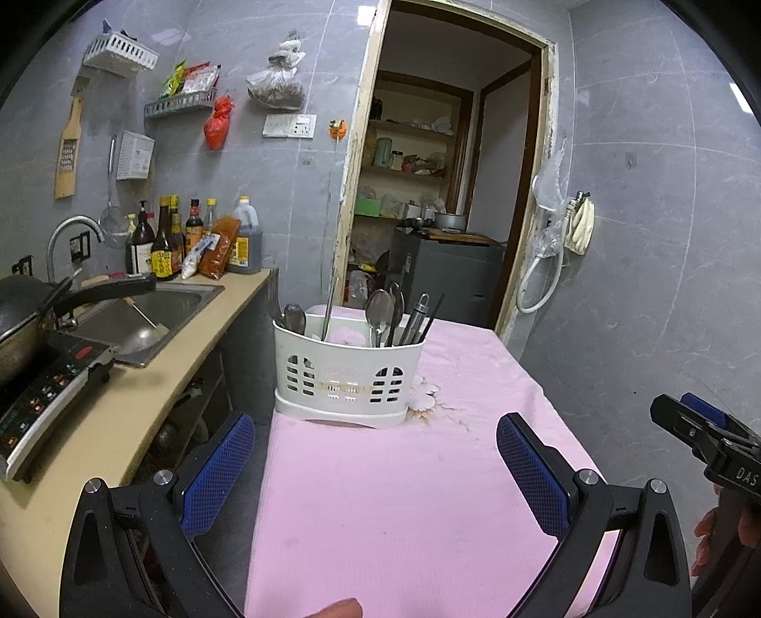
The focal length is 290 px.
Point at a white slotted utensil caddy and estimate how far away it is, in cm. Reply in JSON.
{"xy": [326, 381], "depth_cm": 34.2}
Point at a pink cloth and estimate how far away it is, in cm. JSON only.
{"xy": [413, 520], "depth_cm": 25.8}
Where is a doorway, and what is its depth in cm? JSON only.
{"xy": [445, 89], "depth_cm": 160.8}
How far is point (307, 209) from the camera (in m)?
0.88
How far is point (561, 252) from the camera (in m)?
0.85
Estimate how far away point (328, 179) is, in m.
0.84
